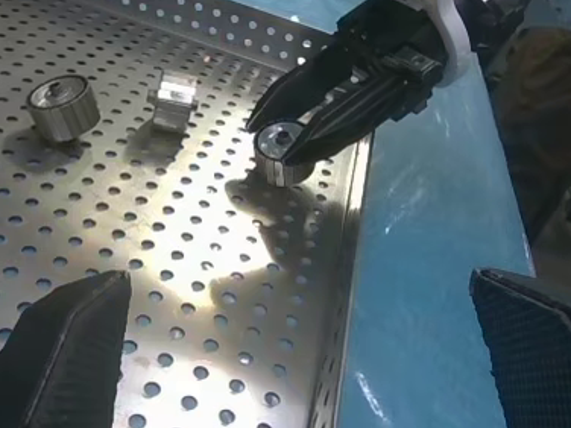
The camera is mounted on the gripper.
I'd like to know the width of the ribbed silver metal roller at 63,107. Answer in inches.
1.3 inches.
Depth of the ribbed silver metal roller at 63,107 from the viewer? Answer in inches.
11.8 inches.
